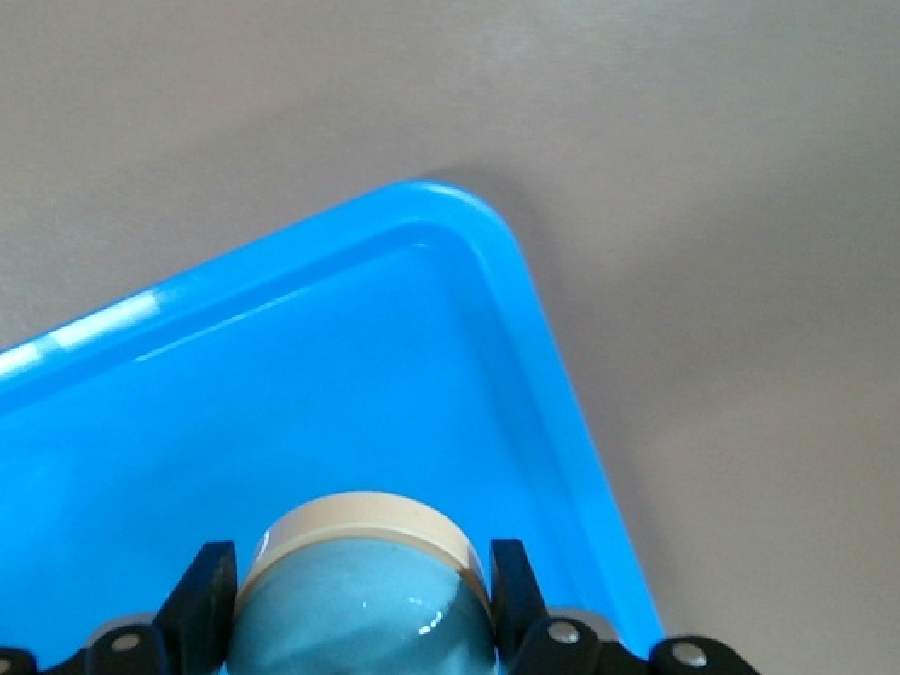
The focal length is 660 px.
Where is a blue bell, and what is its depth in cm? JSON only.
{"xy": [357, 641], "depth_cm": 12.2}
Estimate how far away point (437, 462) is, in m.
0.27
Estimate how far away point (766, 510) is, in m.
0.28
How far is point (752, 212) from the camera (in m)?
0.26
